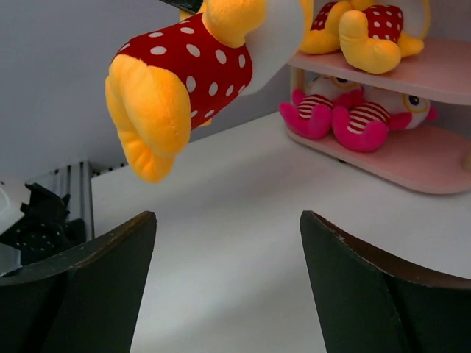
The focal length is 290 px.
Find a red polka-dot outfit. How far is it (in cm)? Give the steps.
Position in the image: (215, 71)
Edge pixels: (160, 30), (232, 100)
Size in pixels = √((232 - 160)² + (100 - 30)²) = 100 px
Physical size ≈ 6.1 cm
Distance = focal length · physical size / size in pixels = 290 · 6.1 / 100 = 17.7 cm
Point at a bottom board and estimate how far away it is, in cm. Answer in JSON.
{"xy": [421, 158], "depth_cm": 51.4}
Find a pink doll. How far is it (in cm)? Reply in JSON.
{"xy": [307, 117], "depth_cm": 56.9}
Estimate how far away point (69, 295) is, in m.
0.071
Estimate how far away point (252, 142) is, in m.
0.669
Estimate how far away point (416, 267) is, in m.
0.082
